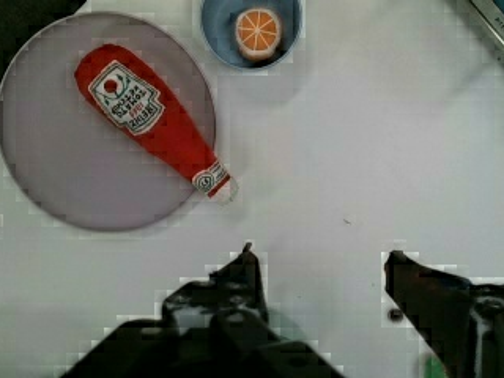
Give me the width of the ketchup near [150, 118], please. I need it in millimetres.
approx. 60 mm

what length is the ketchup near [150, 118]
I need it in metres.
approx. 0.214 m

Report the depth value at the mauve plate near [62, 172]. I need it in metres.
approx. 0.531 m

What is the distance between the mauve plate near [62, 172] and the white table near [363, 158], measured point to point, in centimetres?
approx. 33.8 cm

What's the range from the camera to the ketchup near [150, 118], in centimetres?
approx. 50.8 cm

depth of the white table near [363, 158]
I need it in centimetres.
approx. 56.1 cm

